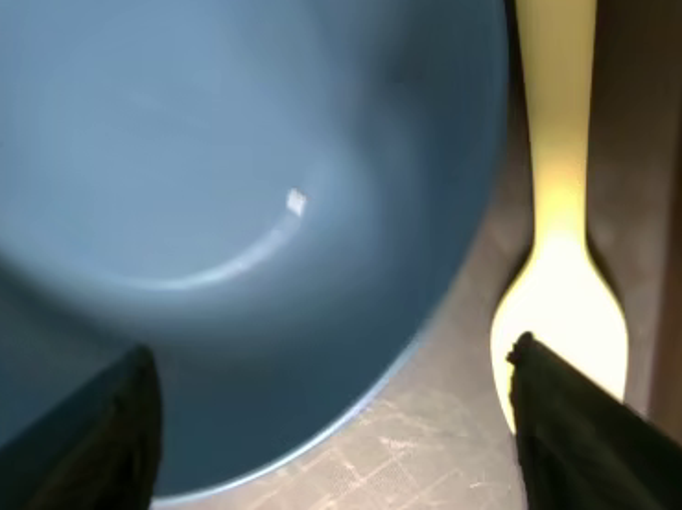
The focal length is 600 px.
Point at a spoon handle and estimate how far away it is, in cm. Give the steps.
Position in the image: (561, 104)
Edge pixels: (522, 49), (592, 49)
Size in the image = 592 - 522 = 70 px
True size ~ 1.8 cm
Distance from the camera = focal length * true size / size in the image = 600 * 1.8 / 70 = 15.4 cm
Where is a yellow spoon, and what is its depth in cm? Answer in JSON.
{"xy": [561, 306], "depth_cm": 15.5}
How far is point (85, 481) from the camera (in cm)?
6.7
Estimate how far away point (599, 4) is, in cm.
15.6
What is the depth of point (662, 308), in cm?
15.5
